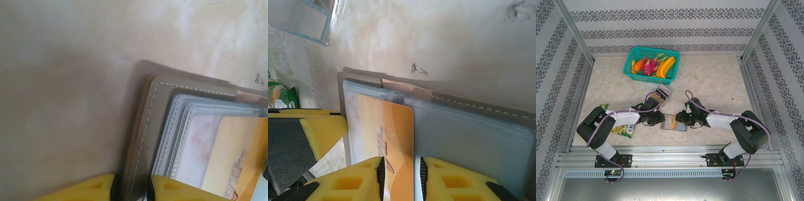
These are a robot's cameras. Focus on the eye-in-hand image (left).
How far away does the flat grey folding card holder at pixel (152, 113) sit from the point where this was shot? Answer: 88 mm
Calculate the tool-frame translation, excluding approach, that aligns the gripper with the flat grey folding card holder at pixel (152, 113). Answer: Right 7 mm, up 30 mm
